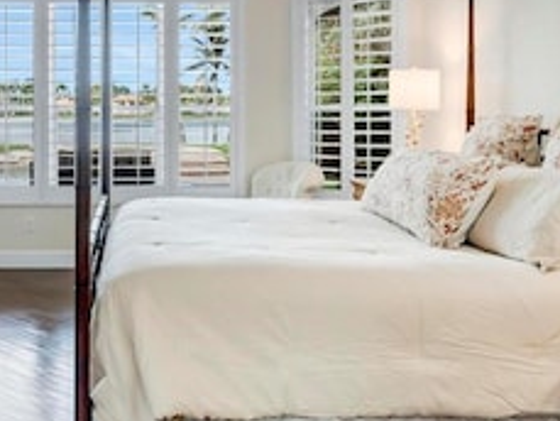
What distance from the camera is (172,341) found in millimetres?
2331

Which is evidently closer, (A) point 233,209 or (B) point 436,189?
(B) point 436,189

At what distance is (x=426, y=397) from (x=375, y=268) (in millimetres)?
421

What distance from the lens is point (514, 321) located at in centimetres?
256

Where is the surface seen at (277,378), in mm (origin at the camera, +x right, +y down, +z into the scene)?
(-30, 517, 2403)

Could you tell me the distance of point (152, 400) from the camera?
2.29m

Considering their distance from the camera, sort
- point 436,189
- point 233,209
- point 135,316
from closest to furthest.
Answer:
1. point 135,316
2. point 436,189
3. point 233,209

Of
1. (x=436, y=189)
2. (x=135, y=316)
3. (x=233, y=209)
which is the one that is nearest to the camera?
(x=135, y=316)

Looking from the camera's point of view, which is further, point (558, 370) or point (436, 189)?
point (436, 189)

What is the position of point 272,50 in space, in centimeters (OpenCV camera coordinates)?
(-9, -133, 602)

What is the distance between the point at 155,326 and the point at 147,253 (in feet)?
1.16

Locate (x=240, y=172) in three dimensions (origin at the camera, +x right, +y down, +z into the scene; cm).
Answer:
(-36, -32, 609)

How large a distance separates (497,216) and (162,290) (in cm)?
138

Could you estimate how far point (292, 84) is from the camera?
6027 millimetres

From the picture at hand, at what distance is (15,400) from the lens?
3203 mm

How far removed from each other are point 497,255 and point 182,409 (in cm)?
131

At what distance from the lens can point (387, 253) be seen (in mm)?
2851

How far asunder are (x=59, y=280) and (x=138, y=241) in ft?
9.50

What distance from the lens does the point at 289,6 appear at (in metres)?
5.99

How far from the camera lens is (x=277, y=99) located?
6066mm

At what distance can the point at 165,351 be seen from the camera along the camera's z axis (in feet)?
7.61

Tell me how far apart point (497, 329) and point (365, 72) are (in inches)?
134
